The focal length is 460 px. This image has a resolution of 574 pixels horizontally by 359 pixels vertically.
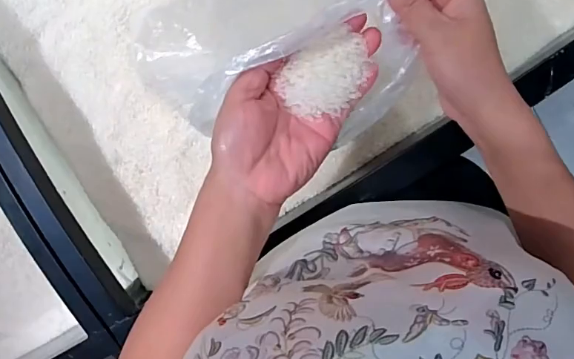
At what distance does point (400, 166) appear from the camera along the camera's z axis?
394 millimetres

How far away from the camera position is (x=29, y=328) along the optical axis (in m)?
0.690

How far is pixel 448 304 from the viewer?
0.665 ft

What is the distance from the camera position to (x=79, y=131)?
1.675ft

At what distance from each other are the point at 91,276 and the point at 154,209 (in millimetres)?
111

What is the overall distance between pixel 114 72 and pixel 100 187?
13.9 centimetres

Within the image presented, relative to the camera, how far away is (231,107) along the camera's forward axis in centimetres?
29.1

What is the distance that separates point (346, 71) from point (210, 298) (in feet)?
0.599

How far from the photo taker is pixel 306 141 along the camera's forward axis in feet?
1.005

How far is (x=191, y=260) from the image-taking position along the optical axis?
312mm

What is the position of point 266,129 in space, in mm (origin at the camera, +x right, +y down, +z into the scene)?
(-13, -32, 296)

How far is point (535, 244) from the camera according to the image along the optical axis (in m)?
0.281

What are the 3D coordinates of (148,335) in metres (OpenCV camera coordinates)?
(-0.103, 0.116, 0.317)

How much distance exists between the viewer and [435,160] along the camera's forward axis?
1.305ft

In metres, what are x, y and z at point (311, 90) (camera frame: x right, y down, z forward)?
(0.017, -0.060, 0.305)
